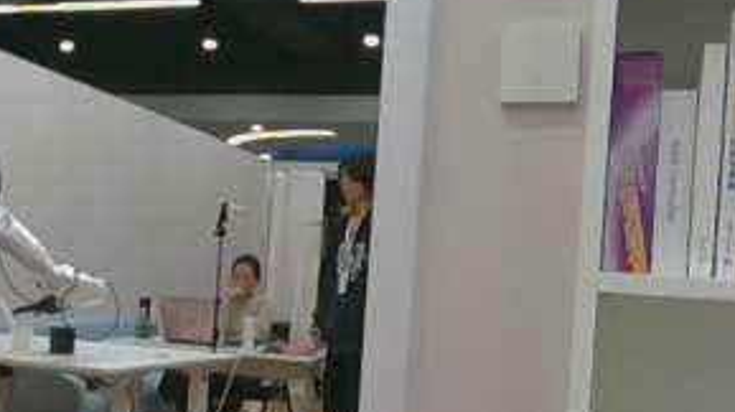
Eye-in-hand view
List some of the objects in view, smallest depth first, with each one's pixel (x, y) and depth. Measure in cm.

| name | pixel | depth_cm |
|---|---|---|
| book | [705, 189] | 88.8 |
| book | [677, 128] | 90.1 |
| book | [637, 90] | 91.3 |
| silver laptop | [181, 319] | 511.3 |

